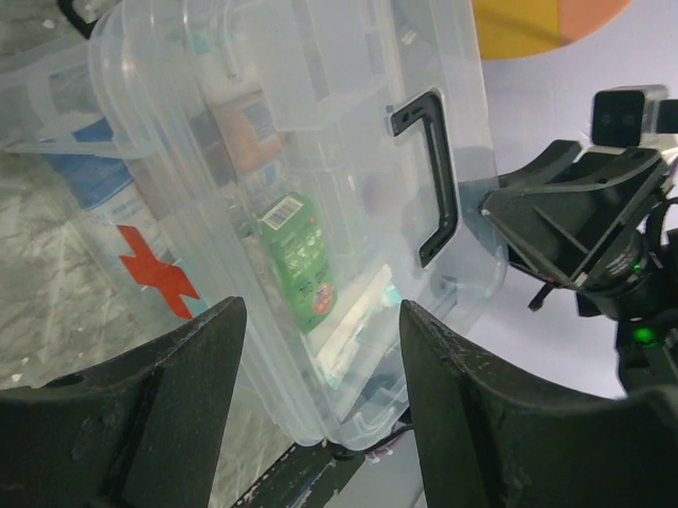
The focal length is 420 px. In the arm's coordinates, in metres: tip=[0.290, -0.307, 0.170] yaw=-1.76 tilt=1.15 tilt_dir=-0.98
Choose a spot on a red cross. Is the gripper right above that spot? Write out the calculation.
Red cross: pixel (156, 274)
Where the gripper would land: (264, 294)
Gap right in the image ≈ -0.008 m
Gap up in the image ≈ 0.003 m
Image right, in the arm's axes = (cos(yaw), sin(yaw)) = (cos(-1.76), sin(-1.76)) = (-0.188, -0.982)
Image up, in the arm's axes = (-sin(yaw), cos(yaw)) = (0.982, -0.188)
Move = gap right × image right + gap up × image up = -0.008 × (-0.188, -0.982) + 0.003 × (0.982, -0.188) = (0.004, 0.007) m
Target = tip + move = (0.290, -0.307) + (0.004, 0.007) = (0.294, -0.300) m
Length of the move = √(0.004² + 0.007²) = 0.008 m
Lined up (within 0.02 m)? 0.008 < 0.02, so yes
